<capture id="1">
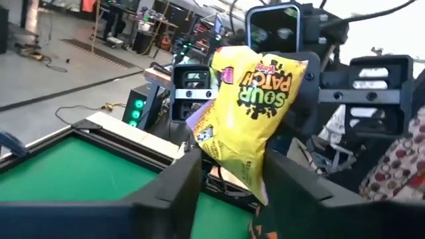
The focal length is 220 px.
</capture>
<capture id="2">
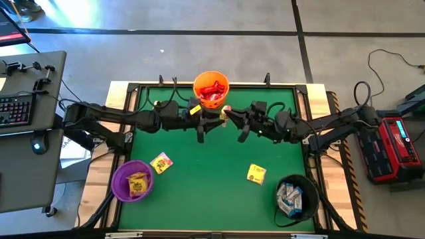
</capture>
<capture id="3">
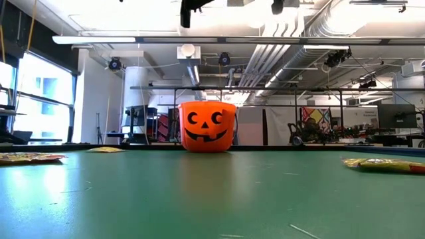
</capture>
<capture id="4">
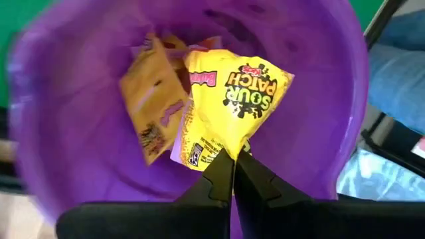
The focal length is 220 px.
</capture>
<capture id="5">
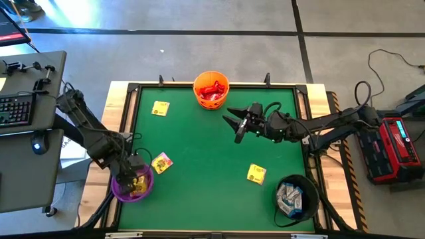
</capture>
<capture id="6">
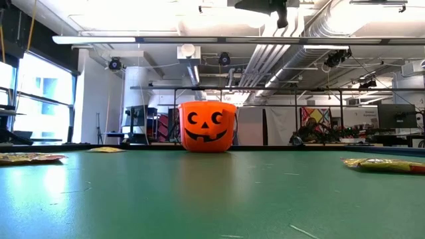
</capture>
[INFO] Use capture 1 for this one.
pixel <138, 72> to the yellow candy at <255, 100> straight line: 4.8m
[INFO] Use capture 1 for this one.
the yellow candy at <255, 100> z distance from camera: 0.1m
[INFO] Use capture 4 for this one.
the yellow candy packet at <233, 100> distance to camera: 0.1m
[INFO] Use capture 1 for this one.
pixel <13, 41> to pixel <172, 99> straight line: 4.4m
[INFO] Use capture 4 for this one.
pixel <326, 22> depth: 0.1m
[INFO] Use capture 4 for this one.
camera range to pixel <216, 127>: 0.1m
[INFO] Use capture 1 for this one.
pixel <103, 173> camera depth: 0.5m
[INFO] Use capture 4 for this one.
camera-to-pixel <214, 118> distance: 0.1m
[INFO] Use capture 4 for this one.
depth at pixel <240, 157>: 0.1m
